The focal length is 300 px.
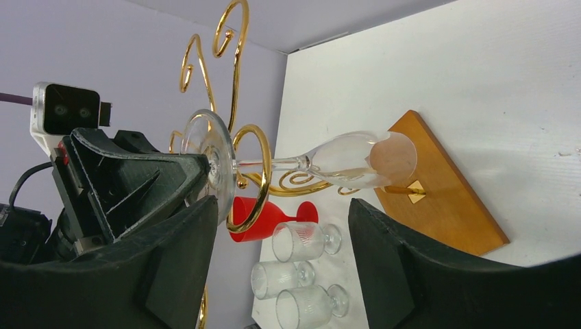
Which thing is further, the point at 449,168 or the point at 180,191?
the point at 449,168

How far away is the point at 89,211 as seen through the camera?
0.214 meters

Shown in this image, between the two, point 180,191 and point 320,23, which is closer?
point 180,191

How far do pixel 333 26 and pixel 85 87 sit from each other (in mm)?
489

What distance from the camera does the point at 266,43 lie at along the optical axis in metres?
0.725

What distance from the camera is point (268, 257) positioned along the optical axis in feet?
2.464

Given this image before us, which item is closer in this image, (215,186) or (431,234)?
(215,186)

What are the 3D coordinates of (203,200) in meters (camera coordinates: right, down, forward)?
(-0.038, 0.016, 0.131)

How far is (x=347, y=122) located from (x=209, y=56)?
1.143 feet

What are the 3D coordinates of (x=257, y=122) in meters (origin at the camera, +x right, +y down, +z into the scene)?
(-0.077, -0.106, 0.755)

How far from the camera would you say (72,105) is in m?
0.247

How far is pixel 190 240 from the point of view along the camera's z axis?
0.103 metres

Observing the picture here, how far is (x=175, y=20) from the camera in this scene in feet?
2.040

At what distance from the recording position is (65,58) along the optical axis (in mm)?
528

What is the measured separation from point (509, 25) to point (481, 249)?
27.1 centimetres

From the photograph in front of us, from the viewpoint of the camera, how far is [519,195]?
33.1 cm

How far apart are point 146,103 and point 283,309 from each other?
47.7 centimetres
